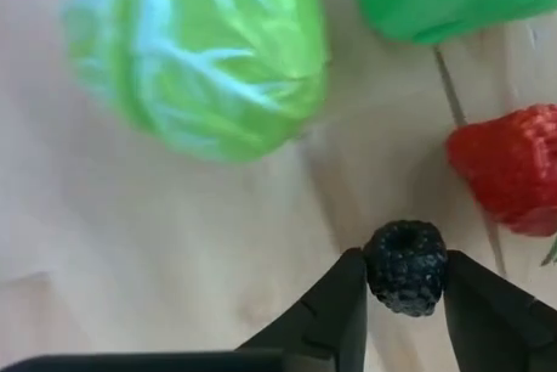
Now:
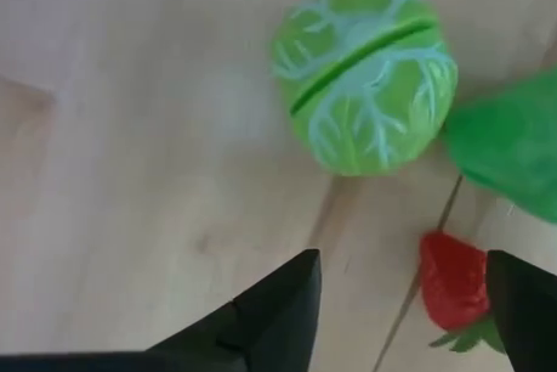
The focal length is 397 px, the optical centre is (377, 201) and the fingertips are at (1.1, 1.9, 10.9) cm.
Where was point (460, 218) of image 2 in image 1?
[476, 96]
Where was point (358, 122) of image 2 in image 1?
[194, 85]
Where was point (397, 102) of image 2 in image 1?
[208, 25]
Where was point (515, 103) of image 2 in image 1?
out of view
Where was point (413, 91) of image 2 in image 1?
out of view
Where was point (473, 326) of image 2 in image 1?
out of view
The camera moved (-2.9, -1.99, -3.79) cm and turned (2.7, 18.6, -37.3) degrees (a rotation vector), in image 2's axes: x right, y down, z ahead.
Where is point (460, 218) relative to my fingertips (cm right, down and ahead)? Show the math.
Match in image 1: (476, 96)
Lens distortion: small
With the camera's turn undone = (476, 96) rotated by (-2.7, -18.6, 37.3) degrees = (388, 157)
Parallax in x = 388 − 460 = -72 px
Pixels from centre = 388 − 377 = 11 px
Depth = (focal length × move right − pixels from centre × move ahead) ÷ parallax = (397 × (-2.9) − 11 × (-3.79)) ÷ (-72) = (-1151.3 − (-41.69)) ÷ (-72) = -1109.61 ÷ (-72) = 15.4 cm
Right of the camera = (x − centre x) × depth ÷ focal length = (460 − 377) × 15.4 ÷ 397 = 3.2 cm
Down from the camera = (y − centre y) × depth ÷ focal length = (218 − 201) × 15.4 ÷ 397 = 0.7 cm
Offset = (right, down, depth) − fingertips = (3.2, 0.7, 15.4) − (1.1, 1.9, 10.9) = (2.1, -1.2, 4.5) cm
Would closing now pinch that exact spot? no
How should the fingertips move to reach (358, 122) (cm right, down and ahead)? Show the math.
Match in image 1: (194, 85)
Lens distortion: small
With the camera's turn undone = (194, 85) rotated by (-2.7, -18.6, 37.3) degrees = (154, -61)
Parallax in x = 154 − 358 = -204 px
Pixels from centre = 154 − 377 = -223 px
Depth = (focal length × move right − pixels from centre × move ahead) ÷ parallax = (397 × (-2.9) − (-223) × (-3.79)) ÷ (-204) = (-1151.3 − 845.17) ÷ (-204) = -1996.47 ÷ (-204) = 9.8 cm
Right of the camera = (x − centre x) × depth ÷ focal length = (358 − 377) × 9.8 ÷ 397 = -0.5 cm
Down from the camera = (y − centre y) × depth ÷ focal length = (122 − 201) × 9.8 ÷ 397 = -2.0 cm
Offset = (right, down, depth) − fingertips = (-0.5, -2.0, 9.8) − (1.1, 1.9, 10.9) = (-1.6, -3.9, -1.1) cm
Would closing now pinch that exact spot? no
